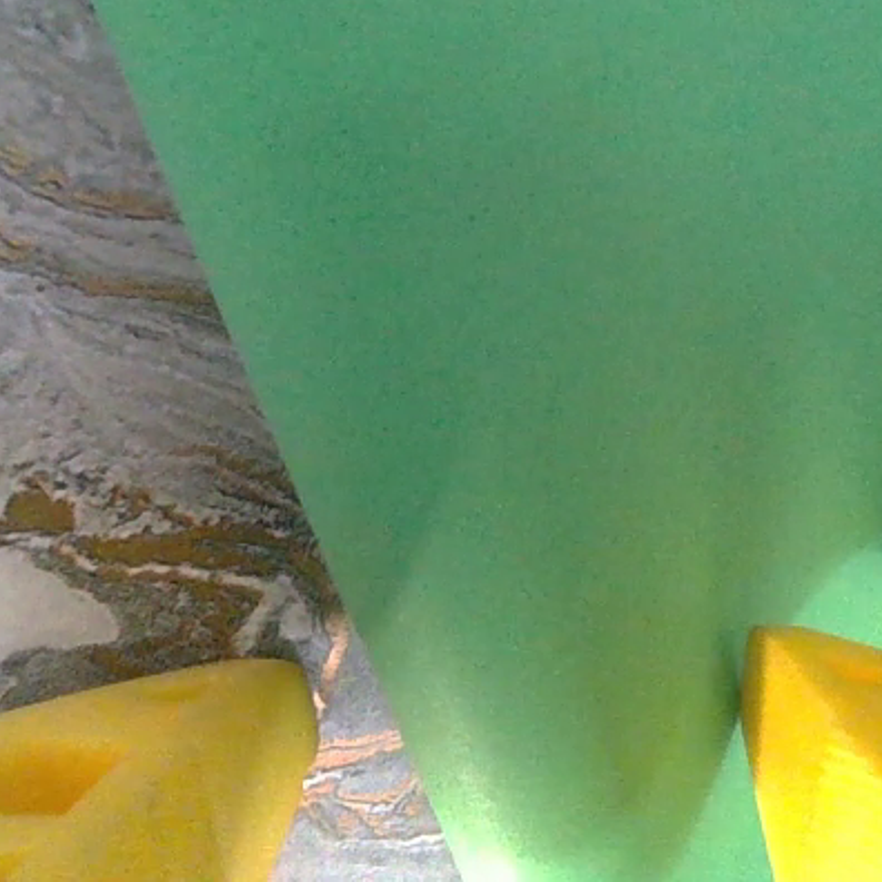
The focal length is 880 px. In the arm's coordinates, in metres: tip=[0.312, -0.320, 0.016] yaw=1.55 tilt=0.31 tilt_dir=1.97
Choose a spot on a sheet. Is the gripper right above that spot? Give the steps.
Sheet: pixel (615, 259)
Where the gripper would land: (504, 677)
Offset right in the image ≈ 0.010 m
Offset up in the image ≈ 0.045 m
Image right, in the arm's axes = (cos(yaw), sin(yaw)) = (cos(1.55), sin(1.55)) = (0.021, 1.000)
Image up, in the arm's axes = (-sin(yaw), cos(yaw)) = (-1.000, 0.021)
Move = offset right × image right + offset up × image up = 0.010 × (0.021, 1.000) + 0.045 × (-1.000, 0.021) = (-0.045, 0.011) m
New position = tip + move = (0.312, -0.320) + (-0.045, 0.011) = (0.267, -0.309) m
Distance to move = √((-0.045)² + 0.011²) = 0.046 m
Lined up (within 0.02 m)? 0.046 ≥ 0.02, so no
